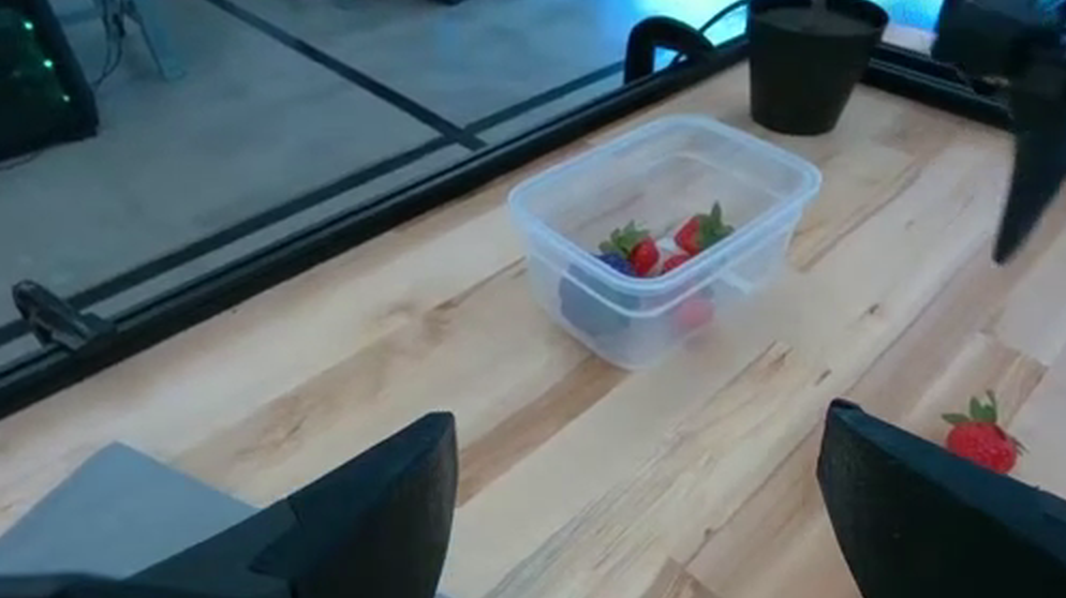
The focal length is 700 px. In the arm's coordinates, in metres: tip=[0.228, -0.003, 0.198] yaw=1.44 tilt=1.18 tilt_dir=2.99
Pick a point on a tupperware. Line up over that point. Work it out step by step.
Tupperware: at (663, 230)
Going straight down, the gripper lands: below the image
Offset right in the image ~ 0.070 m
Offset up in the image ~ 0.357 m
Image right, in the arm's axes = (cos(yaw), sin(yaw)) = (cos(1.44), sin(1.44)) = (0.130, 0.991)
Image up, in the arm's axes = (-sin(yaw), cos(yaw)) = (-0.991, 0.130)
Move = offset right * image right + offset up * image up = 0.070 * (0.130, 0.991) + 0.357 * (-0.991, 0.130) = (-0.345, 0.116) m
Goal = tip + move = (0.228, -0.003) + (-0.345, 0.116) = (-0.117, 0.113) m
Length of the move = sqrt((-0.345)**2 + 0.116**2) = 0.364 m
Already lined up (within 0.02 m)? 0.364 >= 0.02, so no
